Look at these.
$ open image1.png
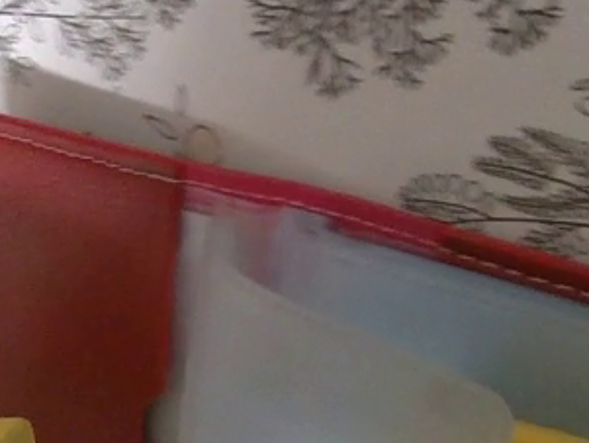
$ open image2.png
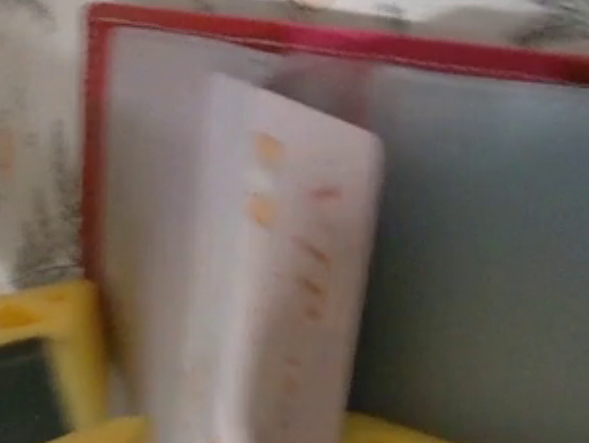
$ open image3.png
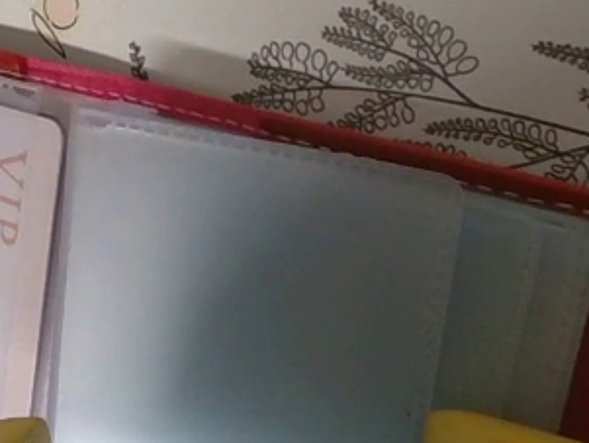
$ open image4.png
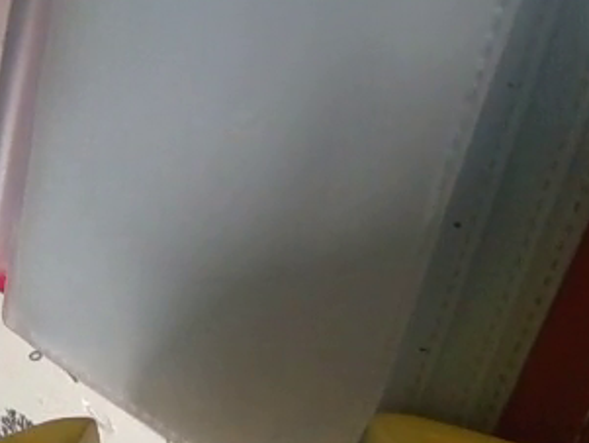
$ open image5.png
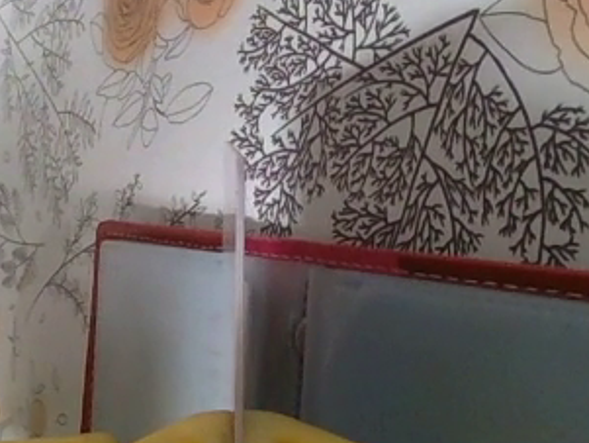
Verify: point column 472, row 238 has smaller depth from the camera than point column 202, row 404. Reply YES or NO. YES
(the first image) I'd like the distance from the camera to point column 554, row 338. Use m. 0.098
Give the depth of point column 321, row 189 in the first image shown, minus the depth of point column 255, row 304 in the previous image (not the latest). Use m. 0.030
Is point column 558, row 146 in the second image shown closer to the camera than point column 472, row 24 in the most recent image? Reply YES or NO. YES
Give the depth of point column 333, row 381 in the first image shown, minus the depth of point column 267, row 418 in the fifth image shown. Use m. 0.022
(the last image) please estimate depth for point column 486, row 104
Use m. 0.109
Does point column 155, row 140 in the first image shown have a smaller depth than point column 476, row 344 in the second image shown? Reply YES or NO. NO
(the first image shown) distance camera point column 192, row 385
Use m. 0.129
